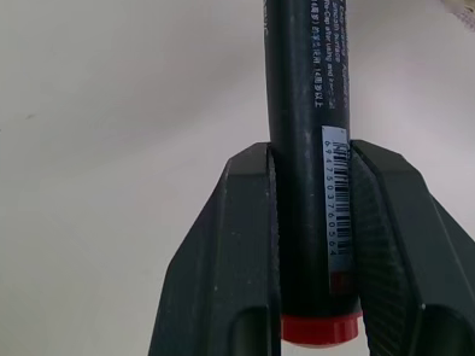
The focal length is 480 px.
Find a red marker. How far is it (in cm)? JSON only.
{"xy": [305, 62], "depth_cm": 9.0}
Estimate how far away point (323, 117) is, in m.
0.088
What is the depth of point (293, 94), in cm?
9.0
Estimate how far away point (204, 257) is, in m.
0.065
